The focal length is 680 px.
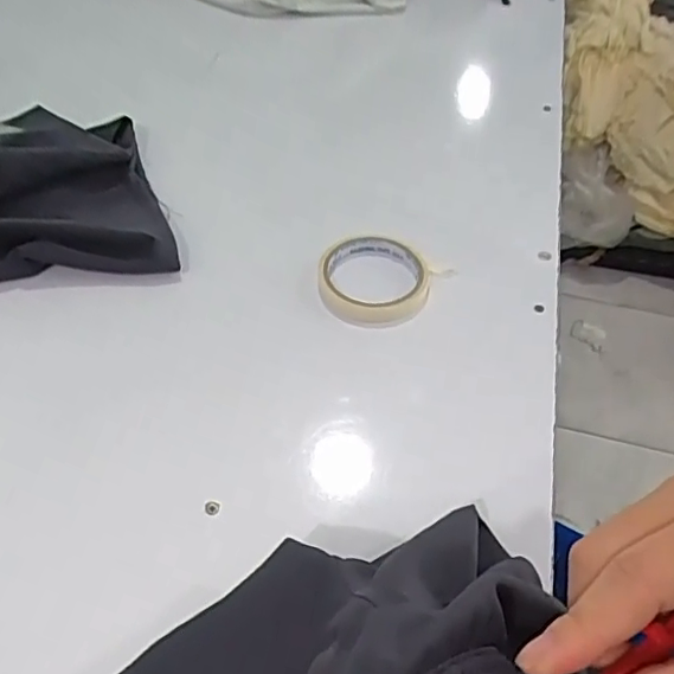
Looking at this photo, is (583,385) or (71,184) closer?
(71,184)

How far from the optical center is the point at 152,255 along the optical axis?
22.26 inches

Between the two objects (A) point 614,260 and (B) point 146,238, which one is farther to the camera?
(A) point 614,260

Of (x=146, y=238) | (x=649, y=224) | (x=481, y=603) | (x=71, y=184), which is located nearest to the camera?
(x=481, y=603)

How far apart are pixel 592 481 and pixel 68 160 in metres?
1.101

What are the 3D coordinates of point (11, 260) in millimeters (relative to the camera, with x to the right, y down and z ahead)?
(-260, -61, 566)

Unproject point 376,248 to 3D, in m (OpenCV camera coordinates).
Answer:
(0.034, -0.076, 0.585)

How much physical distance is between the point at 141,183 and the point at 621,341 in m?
1.158

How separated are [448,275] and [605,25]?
56.57 inches

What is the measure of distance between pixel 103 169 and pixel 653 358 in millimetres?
1204

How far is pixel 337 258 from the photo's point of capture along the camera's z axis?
0.574 m

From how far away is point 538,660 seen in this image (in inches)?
7.42

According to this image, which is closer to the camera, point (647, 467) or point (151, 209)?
point (151, 209)

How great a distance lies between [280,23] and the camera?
0.914 m

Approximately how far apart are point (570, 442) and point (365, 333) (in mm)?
952

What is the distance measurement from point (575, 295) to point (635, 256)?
19.0cm

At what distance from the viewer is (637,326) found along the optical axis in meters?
1.508

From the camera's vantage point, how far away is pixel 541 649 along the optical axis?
19.0 centimetres

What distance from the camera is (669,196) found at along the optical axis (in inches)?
59.46

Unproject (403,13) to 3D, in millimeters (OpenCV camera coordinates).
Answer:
(92, -441, 937)

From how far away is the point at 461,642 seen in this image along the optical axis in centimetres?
21.2

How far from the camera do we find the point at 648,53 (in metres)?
1.739

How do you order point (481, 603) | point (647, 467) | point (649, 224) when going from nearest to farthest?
point (481, 603) < point (647, 467) < point (649, 224)
